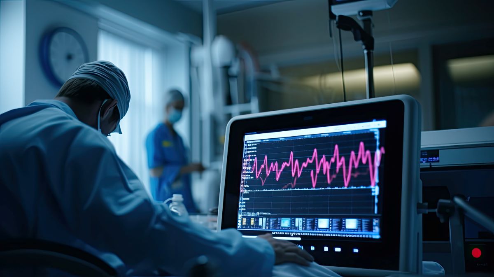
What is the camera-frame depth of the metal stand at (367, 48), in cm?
126.1
